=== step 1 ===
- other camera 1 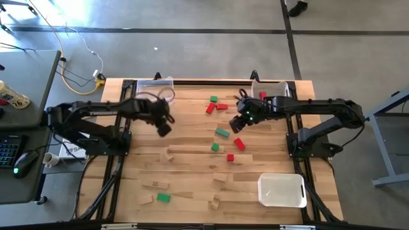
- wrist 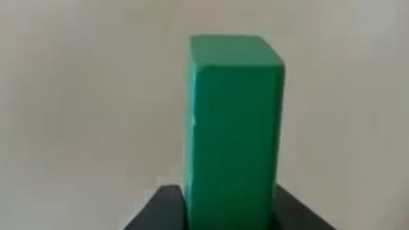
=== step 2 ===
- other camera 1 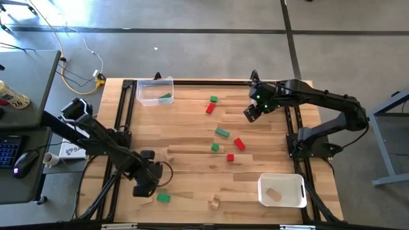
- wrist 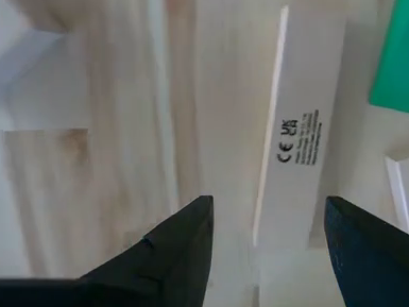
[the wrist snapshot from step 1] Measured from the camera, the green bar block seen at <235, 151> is 8.1 centimetres away.
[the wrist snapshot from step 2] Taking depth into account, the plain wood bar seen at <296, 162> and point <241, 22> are 7.9 centimetres apart.
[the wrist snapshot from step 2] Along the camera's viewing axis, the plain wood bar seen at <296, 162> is 18.8 centimetres out.
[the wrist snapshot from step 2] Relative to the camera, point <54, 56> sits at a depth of 18.2 centimetres.
